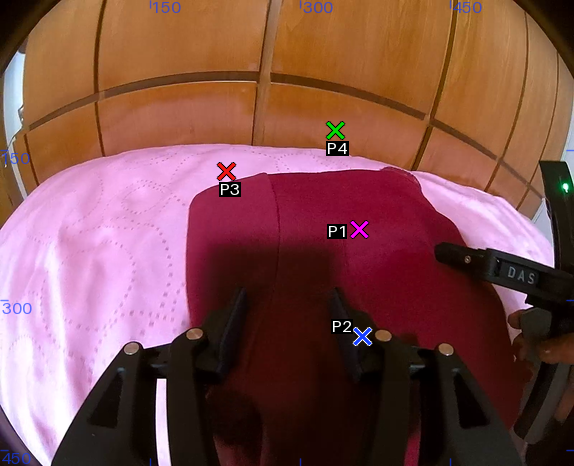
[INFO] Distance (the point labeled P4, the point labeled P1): 13.4 in
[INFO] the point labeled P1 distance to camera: 6.3 in
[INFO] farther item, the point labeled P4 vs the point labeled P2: the point labeled P4
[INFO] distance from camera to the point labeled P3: 10.9 in
